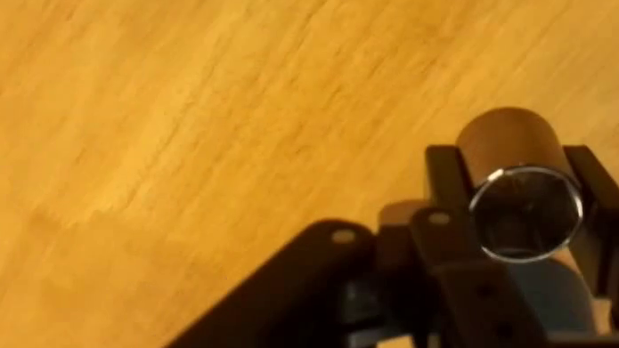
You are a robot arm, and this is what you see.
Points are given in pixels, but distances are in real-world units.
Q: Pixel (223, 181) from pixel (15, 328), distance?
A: 13.8 centimeters
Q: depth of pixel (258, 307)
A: 10.3 centimeters
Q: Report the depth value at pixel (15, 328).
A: 34.5 centimeters
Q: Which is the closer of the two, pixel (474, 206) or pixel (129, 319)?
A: Pixel (474, 206)
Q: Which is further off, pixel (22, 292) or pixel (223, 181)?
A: Pixel (22, 292)
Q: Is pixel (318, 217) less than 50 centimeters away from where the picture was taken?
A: Yep
